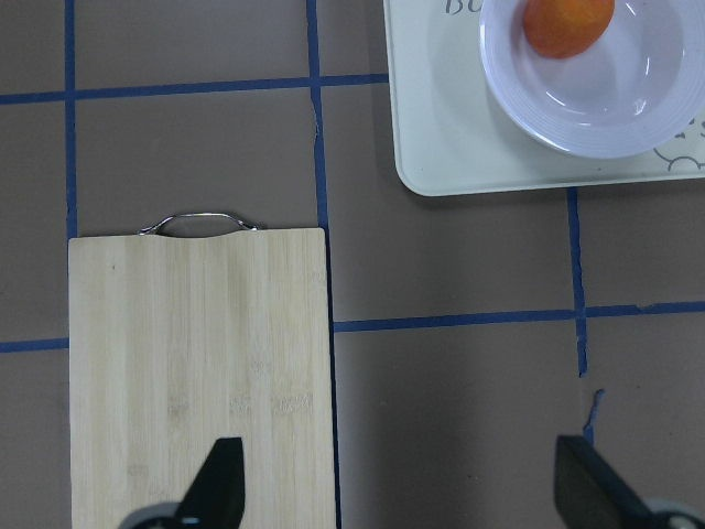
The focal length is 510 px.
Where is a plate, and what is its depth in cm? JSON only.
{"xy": [629, 110], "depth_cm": 49.3}
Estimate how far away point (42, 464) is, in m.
0.48
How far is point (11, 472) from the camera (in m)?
0.48
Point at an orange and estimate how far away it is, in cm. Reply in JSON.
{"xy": [567, 24], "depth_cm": 43.6}
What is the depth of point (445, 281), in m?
0.48
